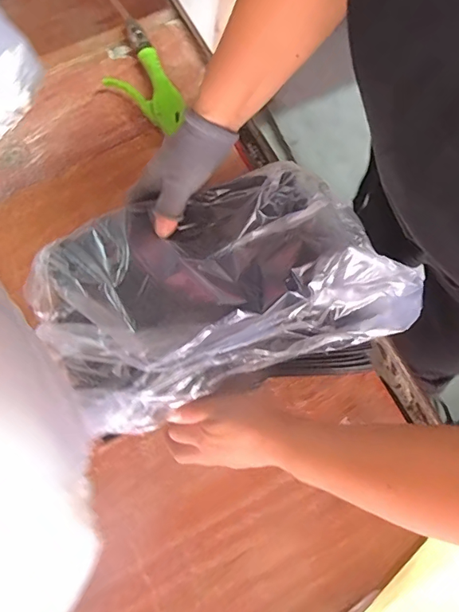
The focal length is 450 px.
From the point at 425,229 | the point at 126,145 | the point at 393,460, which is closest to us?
the point at 425,229

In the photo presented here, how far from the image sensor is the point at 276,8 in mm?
348

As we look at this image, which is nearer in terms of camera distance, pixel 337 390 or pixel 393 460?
pixel 393 460

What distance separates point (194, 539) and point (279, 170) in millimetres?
378

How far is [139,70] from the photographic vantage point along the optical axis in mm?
594

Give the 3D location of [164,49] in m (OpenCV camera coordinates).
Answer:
(-0.087, -0.343, 0.599)

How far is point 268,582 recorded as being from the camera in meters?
0.44

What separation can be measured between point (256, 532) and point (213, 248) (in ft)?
0.94

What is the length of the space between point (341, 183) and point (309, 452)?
1070mm

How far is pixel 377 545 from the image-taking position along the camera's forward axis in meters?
0.44

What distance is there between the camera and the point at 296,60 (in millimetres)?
384

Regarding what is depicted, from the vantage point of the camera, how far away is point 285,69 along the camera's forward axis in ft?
1.27

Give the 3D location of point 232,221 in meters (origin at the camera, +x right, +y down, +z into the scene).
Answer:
(0.003, -0.082, 0.439)

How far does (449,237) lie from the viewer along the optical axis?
0.775ft

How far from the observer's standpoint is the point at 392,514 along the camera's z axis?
295 millimetres

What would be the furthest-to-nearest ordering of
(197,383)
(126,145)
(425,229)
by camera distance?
(126,145) → (197,383) → (425,229)

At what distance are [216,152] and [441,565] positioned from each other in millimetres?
446

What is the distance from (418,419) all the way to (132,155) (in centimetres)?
45.7

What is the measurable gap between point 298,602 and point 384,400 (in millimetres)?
216

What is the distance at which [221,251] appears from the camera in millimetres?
412

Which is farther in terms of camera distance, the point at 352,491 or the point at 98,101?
the point at 98,101

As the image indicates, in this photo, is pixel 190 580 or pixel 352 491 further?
pixel 190 580

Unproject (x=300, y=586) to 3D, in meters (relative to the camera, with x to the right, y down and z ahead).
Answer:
(0.070, 0.275, 0.440)
